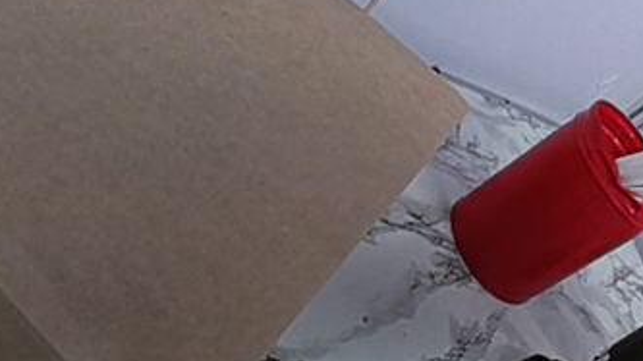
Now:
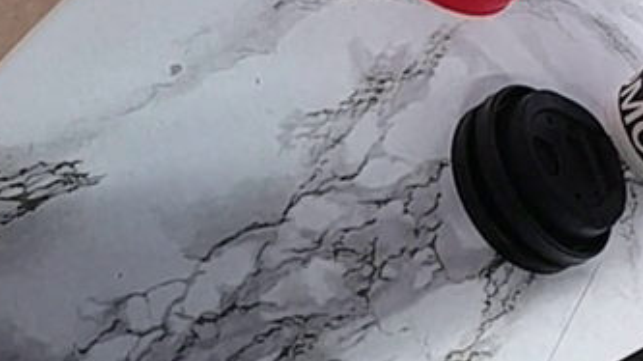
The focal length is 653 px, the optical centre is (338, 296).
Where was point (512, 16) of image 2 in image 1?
[532, 305]
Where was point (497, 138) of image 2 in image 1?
out of view
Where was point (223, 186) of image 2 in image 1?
out of view
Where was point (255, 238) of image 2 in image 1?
out of view
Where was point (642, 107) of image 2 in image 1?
out of view
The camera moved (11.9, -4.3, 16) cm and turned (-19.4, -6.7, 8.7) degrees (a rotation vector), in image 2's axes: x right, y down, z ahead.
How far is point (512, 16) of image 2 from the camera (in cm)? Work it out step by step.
Match in image 1: (532, 305)
Lens distortion: too large to triangulate
Depth ≈ 33.9 cm
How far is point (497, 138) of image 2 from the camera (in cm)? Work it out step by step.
Match in image 1: out of view, so can't triangulate
Depth ≈ 27.0 cm
